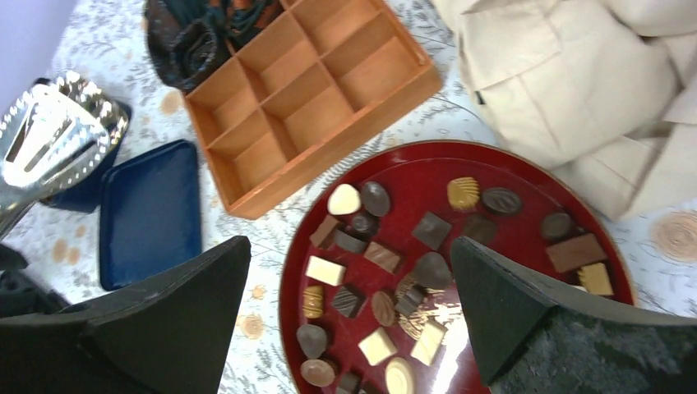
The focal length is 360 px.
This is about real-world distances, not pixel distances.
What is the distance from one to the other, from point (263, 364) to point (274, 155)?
0.775ft

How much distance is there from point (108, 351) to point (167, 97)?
0.555 m

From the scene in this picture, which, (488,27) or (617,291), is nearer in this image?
(617,291)

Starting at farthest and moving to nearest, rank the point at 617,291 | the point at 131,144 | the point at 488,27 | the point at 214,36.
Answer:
the point at 131,144 > the point at 214,36 > the point at 488,27 > the point at 617,291

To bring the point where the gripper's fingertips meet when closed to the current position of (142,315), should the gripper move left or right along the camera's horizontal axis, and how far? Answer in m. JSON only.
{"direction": "left", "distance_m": 0.043}

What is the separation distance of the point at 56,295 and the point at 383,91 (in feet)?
1.909

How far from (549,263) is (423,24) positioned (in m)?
0.277

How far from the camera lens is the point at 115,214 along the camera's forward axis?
20.71 inches

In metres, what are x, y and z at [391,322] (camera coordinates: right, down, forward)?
(0.036, 0.111, 0.323)

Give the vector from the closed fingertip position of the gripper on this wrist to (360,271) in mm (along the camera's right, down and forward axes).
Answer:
(9, 52, 206)

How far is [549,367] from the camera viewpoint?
7.6 centimetres

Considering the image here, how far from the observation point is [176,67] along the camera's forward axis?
453 millimetres

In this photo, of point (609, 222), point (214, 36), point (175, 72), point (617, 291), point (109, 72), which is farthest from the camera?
point (109, 72)

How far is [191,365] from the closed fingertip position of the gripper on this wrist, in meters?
0.073

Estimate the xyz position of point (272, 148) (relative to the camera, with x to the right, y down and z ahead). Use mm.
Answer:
(-96, -63, 430)

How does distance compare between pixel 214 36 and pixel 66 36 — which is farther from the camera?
pixel 66 36

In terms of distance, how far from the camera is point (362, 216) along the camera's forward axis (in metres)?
0.353

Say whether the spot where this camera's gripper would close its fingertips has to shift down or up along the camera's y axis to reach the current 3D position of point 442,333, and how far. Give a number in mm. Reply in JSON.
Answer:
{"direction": "down", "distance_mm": 96}

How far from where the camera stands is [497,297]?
4.05 inches

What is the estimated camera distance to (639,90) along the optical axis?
0.270 metres

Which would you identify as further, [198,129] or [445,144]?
[198,129]

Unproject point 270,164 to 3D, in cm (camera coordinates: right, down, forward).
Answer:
(-9.7, -4.4, 42.6)

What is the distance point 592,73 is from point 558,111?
3.6 centimetres

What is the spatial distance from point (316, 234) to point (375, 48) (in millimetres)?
216

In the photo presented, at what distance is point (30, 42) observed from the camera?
26.83 inches

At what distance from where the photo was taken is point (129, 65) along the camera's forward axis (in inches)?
23.08

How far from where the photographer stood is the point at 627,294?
0.253m
